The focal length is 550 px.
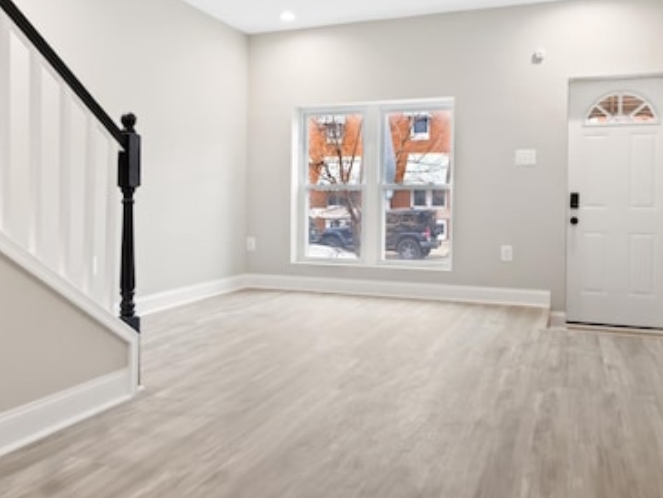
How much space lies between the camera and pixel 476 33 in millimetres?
4932

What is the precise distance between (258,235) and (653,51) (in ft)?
13.4

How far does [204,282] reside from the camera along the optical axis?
5.40m

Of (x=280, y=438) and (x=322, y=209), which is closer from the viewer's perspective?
(x=280, y=438)

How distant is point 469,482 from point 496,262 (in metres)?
3.37

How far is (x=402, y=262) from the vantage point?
5496 mm

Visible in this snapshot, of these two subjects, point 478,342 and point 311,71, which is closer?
point 478,342

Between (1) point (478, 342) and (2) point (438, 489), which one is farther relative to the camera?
(1) point (478, 342)

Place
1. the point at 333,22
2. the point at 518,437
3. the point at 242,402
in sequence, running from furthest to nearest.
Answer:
1. the point at 333,22
2. the point at 242,402
3. the point at 518,437

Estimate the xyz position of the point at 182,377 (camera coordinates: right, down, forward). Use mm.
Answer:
(-775, 668, 2986)

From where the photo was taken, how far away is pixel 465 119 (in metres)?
5.03

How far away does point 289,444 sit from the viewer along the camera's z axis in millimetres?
2174

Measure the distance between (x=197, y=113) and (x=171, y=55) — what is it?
22.3 inches

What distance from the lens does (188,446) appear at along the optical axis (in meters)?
2.17

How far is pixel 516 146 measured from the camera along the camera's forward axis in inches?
191

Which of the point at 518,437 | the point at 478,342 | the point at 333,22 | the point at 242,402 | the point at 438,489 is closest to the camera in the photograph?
the point at 438,489

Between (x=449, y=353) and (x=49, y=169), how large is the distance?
2.89 meters

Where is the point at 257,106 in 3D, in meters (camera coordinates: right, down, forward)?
(-0.79, -1.54, 5.89)

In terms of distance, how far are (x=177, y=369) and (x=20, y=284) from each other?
1.17 metres

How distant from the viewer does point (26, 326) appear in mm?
2162

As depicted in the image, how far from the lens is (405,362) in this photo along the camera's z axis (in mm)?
3256

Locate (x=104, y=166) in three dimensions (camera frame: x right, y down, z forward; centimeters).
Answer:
(-165, -61, 411)

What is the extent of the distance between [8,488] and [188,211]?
11.3ft
